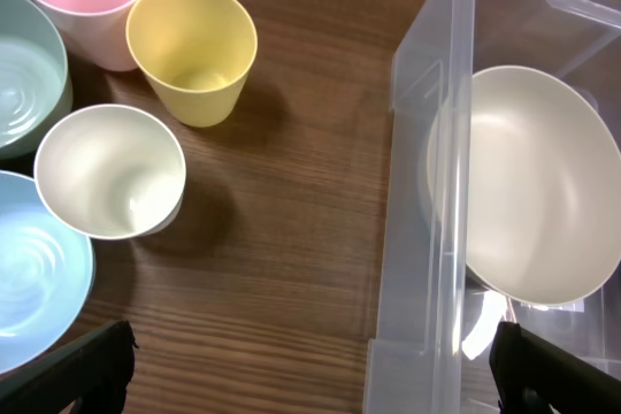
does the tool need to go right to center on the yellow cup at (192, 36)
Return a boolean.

false

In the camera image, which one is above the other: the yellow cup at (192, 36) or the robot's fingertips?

the yellow cup at (192, 36)

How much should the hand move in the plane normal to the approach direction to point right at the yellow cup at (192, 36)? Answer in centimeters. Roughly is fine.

9 left and 7 up

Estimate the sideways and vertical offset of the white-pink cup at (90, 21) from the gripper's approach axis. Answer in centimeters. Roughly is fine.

13 left and 8 up

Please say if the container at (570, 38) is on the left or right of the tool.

right

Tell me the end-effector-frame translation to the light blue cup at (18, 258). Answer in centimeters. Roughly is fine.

20 left, 7 down and 14 forward

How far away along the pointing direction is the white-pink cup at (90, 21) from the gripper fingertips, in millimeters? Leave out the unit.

178

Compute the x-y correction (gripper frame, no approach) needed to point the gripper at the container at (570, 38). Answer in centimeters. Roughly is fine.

22 right and 6 up

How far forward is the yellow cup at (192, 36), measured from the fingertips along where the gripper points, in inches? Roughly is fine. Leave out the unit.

9

